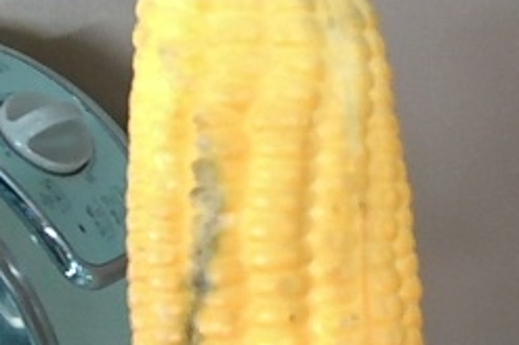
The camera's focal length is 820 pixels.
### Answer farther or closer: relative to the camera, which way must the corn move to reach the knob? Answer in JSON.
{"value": "farther"}

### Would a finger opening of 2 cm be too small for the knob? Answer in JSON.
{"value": true}

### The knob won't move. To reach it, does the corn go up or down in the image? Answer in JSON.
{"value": "up"}

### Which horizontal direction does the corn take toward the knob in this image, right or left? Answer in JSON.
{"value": "left"}

